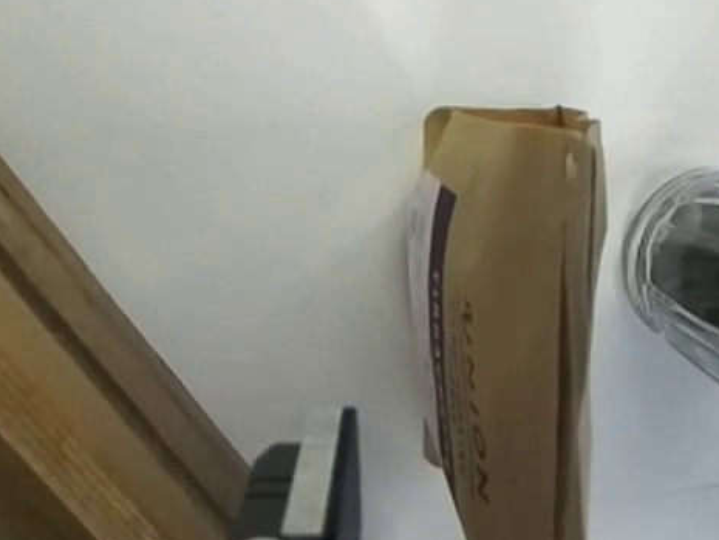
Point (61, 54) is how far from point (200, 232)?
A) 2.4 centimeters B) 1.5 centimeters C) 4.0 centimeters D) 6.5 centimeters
D
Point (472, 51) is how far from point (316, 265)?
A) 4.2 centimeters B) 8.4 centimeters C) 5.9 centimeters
B
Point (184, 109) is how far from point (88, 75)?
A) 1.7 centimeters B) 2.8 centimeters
B
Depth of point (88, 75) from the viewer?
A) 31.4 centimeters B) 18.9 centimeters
A
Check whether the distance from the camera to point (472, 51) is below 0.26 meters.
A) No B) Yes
A
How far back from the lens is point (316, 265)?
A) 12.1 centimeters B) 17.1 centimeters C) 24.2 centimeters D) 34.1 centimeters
D
